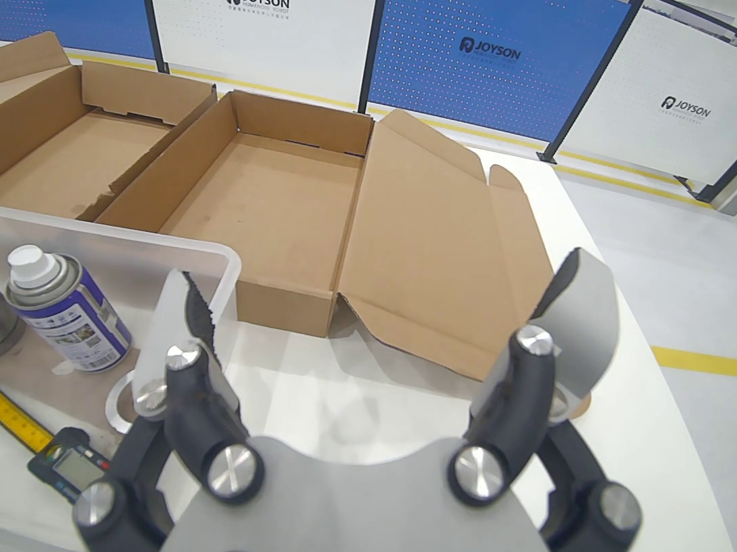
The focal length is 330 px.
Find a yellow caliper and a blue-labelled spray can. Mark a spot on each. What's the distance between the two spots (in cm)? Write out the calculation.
Yellow caliper: pixel (16, 426), depth ~ 20.2 cm
Blue-labelled spray can: pixel (66, 308), depth ~ 18.9 cm
Gap in the image plane ~ 10.3 cm
Depth gap = 20.2 - 18.9 = 1.3 cm
Total distance = sqrt(gap in the image plane**2 + depth gap**2) = sqrt(10.3**2 + 1.3**2) = 10.4 cm
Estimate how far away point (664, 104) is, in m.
2.042
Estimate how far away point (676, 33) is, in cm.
175.5
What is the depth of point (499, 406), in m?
0.071
